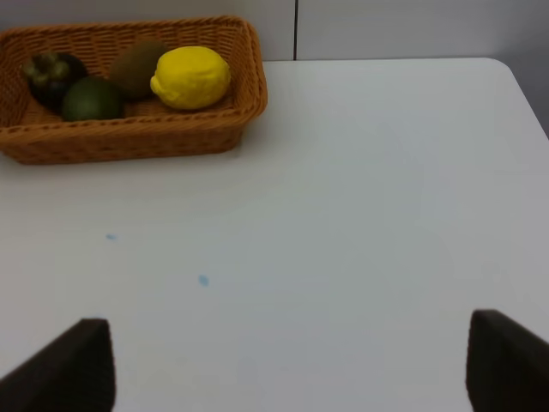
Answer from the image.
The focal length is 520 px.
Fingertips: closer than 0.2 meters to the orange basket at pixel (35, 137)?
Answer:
nope
